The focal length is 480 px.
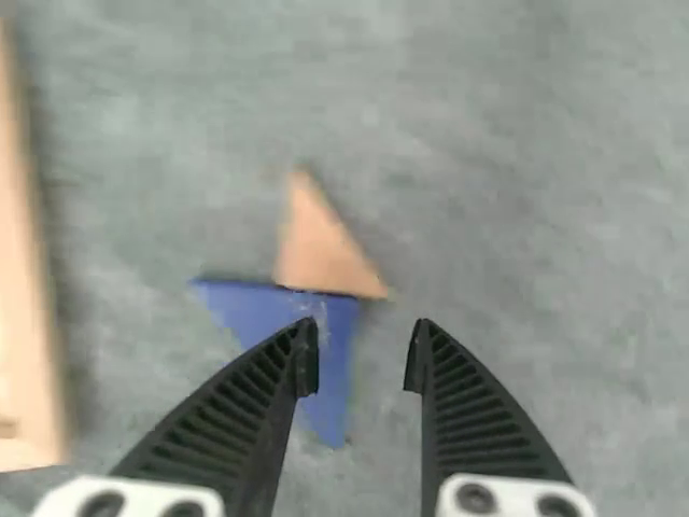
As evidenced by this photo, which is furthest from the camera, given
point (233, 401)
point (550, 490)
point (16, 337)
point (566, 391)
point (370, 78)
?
point (566, 391)

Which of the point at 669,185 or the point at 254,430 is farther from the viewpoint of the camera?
the point at 669,185

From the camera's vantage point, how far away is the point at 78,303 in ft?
0.47

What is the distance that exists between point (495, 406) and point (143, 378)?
10.6cm

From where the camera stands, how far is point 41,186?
138 mm

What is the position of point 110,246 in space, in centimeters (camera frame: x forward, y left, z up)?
(14.3, 7.2, 0.4)

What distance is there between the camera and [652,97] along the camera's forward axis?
183 millimetres

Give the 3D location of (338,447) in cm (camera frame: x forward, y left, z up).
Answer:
(16.4, 0.5, -6.4)

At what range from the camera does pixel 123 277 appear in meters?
0.14

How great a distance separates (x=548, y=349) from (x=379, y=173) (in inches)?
3.55

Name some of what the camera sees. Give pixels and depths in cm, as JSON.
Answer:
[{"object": "dark blue triangle", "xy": [332, 361], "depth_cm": 15.9}, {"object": "tan triangle", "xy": [318, 248], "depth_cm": 15.3}]

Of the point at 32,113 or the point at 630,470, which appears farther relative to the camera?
the point at 630,470

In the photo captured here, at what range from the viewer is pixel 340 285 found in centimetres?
15.6

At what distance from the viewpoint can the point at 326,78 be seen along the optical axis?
155mm

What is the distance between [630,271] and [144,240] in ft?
0.57

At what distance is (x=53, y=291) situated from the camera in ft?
0.46

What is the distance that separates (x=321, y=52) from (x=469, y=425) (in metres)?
0.12

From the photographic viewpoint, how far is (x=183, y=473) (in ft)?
0.26
